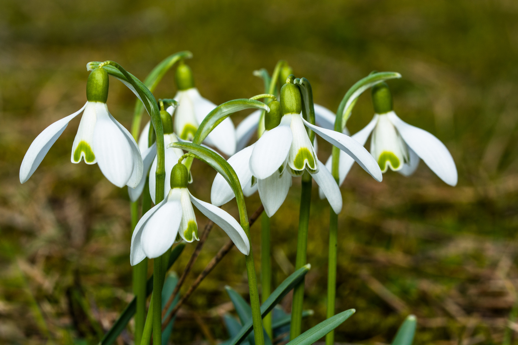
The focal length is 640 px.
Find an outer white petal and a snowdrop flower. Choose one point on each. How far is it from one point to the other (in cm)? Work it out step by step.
Outer white petal: at (113, 150), depth ≈ 17.8 cm
Snowdrop flower: at (288, 157), depth ≈ 19.5 cm
Difference in the image plane ≈ 4.9 cm
Depth difference = 19.5 - 17.8 = 1.7 cm
Total distance = √(difference in the image plane² + depth difference²) = √(4.9² + 1.7²) = 5.2 cm
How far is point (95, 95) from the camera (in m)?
0.187
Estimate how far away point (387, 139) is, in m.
0.227
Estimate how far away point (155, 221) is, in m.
0.177
